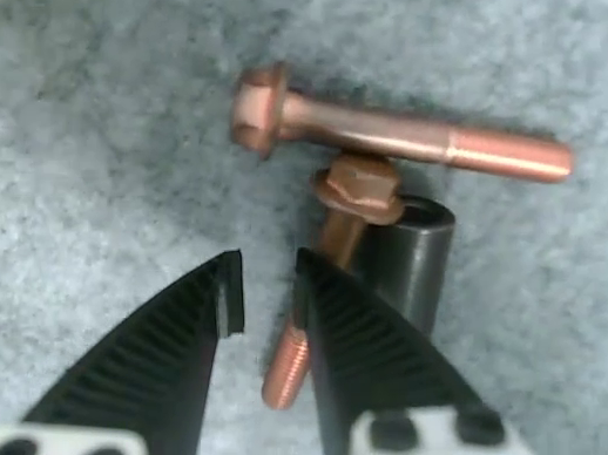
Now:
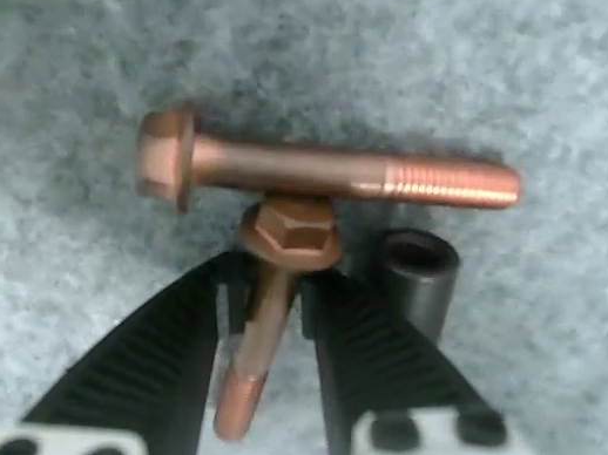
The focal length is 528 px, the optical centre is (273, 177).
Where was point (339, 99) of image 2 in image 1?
[409, 72]
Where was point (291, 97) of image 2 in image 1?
[367, 69]
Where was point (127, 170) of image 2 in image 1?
[213, 129]
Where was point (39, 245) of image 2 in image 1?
[125, 196]
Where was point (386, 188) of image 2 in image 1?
[449, 153]
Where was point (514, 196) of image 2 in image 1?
[567, 171]
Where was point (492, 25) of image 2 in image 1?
[551, 11]
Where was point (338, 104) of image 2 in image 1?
[408, 78]
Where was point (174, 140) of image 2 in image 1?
[270, 89]
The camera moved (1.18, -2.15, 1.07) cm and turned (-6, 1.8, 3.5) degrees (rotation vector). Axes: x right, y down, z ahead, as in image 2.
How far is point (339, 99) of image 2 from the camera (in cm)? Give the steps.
Match in image 1: (409, 72)
Lens distortion: small
Without the rotation = (409, 72) rotated by (6, -1.8, -3.5) degrees = (386, 6)
Disparity in y = 6 - 99 = -93 px
Pixels from centre = 6 - 177 = -171 px
Depth = (focal length * move down - pixels from centre * move ahead) / disparity = (528 * (-2.15) - (-171) * 1.07) / (-93) = (-1135.2 - (-182.97)) / (-93) = -952.23 / (-93) = 10.2 cm
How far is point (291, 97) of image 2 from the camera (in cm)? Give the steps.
Match in image 1: (367, 69)
Lens distortion: small
Without the rotation = (367, 69) rotated by (6, -1.8, -3.5) degrees = (344, 5)
Disparity in y = 5 - 97 = -92 px
Pixels from centre = 5 - 177 = -172 px
Depth = (focal length * move down - pixels from centre * move ahead) / disparity = (528 * (-2.15) - (-172) * 1.07) / (-92) = (-1135.2 - (-184.04)) / (-92) = -951.16 / (-92) = 10.3 cm
